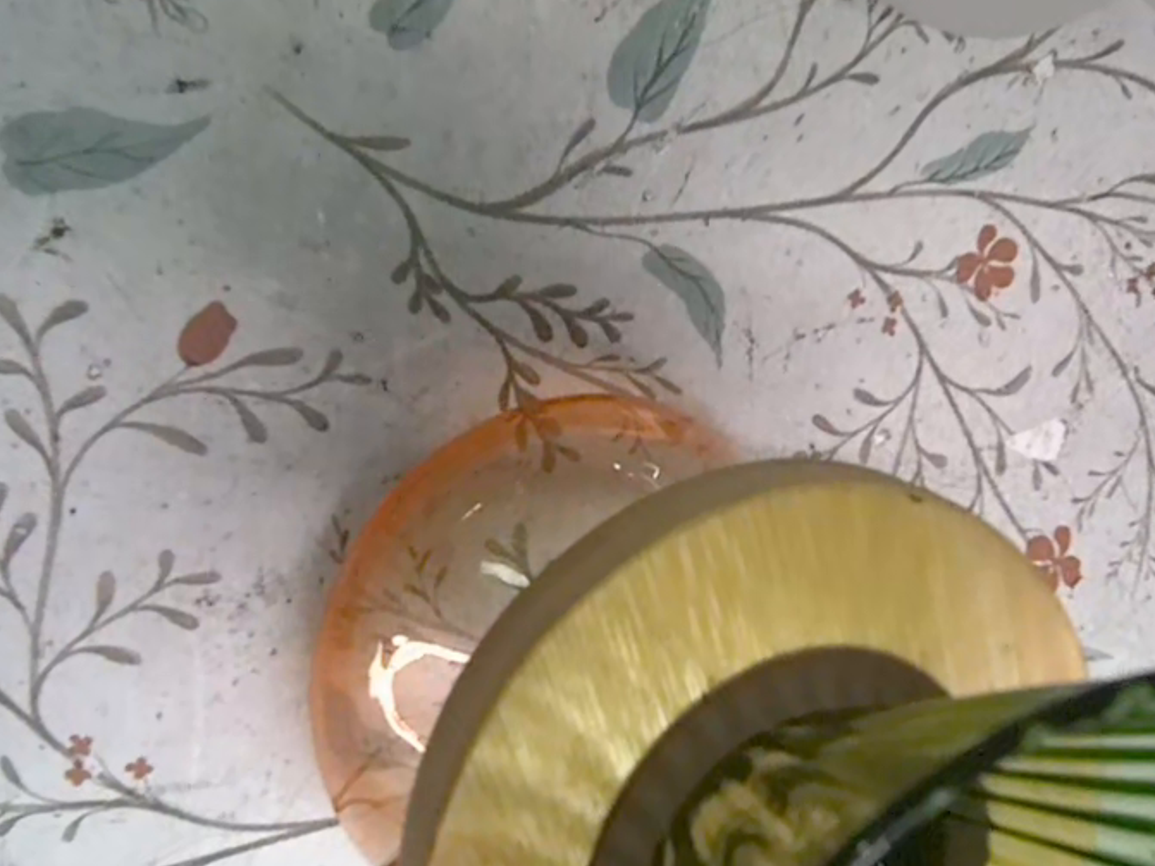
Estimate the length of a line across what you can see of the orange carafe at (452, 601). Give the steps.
Real size: about 9.0 cm
Opposite edges: (317, 763), (625, 396)
Size in pixels = sqrt((625 - 317)^2 + (763 - 396)^2) = 479 px
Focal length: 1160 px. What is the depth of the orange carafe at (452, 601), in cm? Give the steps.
Depth = focal length * real size / size in pixels = 1160 * 9.0 / 479 = 21.8 cm
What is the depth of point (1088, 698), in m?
0.100
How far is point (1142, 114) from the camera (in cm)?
26.3
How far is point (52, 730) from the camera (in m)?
0.209
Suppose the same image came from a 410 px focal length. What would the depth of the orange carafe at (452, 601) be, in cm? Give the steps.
Depth = focal length * real size / size in pixels = 410 * 9.0 / 479 = 7.7 cm
